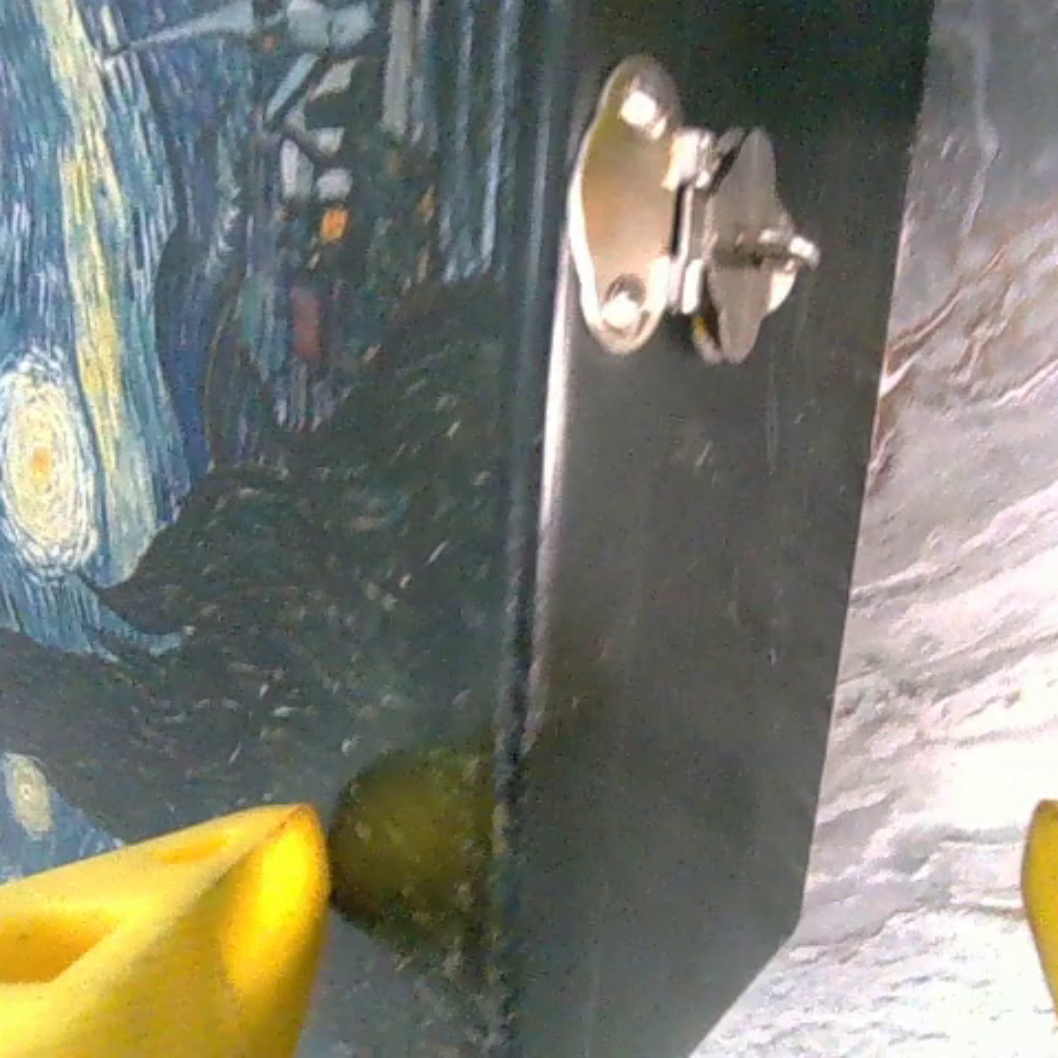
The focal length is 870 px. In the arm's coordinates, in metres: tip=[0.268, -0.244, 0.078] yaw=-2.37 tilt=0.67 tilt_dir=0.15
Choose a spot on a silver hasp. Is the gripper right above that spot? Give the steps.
Silver hasp: at (673, 210)
Where the gripper would land: (673, 856)
Error right in the picture: about 0.008 m
Error up in the picture: about 0.063 m
Picture right, in the arm's axes = (cos(yaw), sin(yaw)) = (cos(-2.37), sin(-2.37)) = (-0.717, -0.697)
Picture up, in the arm's axes = (-sin(yaw), cos(yaw)) = (0.697, -0.717)
Move = error right * picture right + error up * picture up = 0.008 * (-0.717, -0.697) + 0.063 * (0.697, -0.717) = (0.038, -0.051) m
New position = tip + move = (0.268, -0.244) + (0.038, -0.051) = (0.306, -0.295) m
Distance to move = sqrt(0.038^2 + (-0.051)^2) = 0.064 m
Lined up (within 0.02 m)? 0.064 >= 0.02, so no
